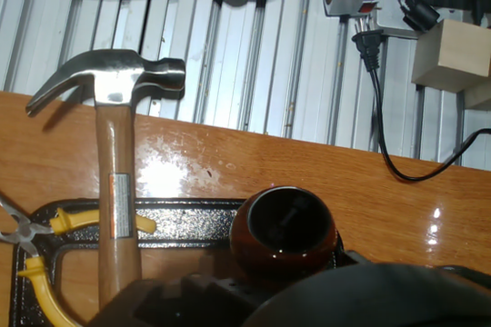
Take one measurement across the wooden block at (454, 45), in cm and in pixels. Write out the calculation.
Real size ≈ 7.1 cm
Endpoints: (448, 91), (458, 21)
Size in the image = √((458 - 448)² + (91 - 21)²) = 71 px
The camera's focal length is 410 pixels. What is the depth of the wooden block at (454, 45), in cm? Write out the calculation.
Distance = focal length · real size / size in the image = 410 · 7.1 / 71 = 41.0 cm
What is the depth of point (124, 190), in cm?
33.9
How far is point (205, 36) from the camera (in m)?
0.42
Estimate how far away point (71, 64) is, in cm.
33.8
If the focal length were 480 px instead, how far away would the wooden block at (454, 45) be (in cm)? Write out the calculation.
Distance = focal length · real size / size in the image = 480 · 7.1 / 71 = 48.0 cm
